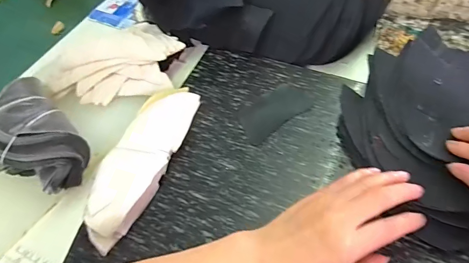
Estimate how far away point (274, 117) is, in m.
0.44
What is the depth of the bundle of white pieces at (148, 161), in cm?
39.4
